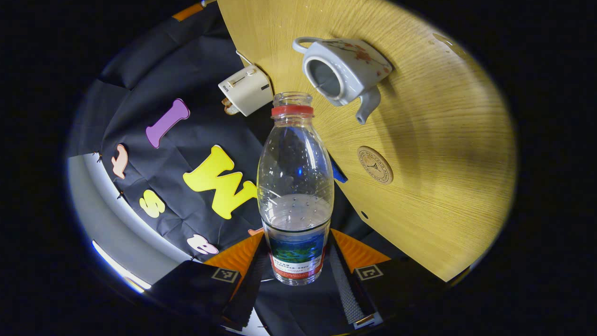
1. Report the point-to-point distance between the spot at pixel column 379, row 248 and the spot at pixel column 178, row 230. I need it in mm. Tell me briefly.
Estimated: 1294 millimetres.
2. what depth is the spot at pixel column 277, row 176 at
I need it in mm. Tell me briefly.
91 millimetres from the camera.
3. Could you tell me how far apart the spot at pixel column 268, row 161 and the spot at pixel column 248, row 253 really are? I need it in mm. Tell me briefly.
The distance is about 76 millimetres.
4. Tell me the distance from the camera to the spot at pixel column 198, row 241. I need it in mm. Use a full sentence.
The spot at pixel column 198, row 241 sits about 731 millimetres away.
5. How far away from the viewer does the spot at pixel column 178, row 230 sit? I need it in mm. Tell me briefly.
Roughly 701 millimetres from the viewpoint.
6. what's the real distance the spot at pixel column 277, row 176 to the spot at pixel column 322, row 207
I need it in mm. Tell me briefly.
The distance is about 38 millimetres.
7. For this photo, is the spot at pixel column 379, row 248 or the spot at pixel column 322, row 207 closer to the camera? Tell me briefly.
The spot at pixel column 322, row 207 is closest.
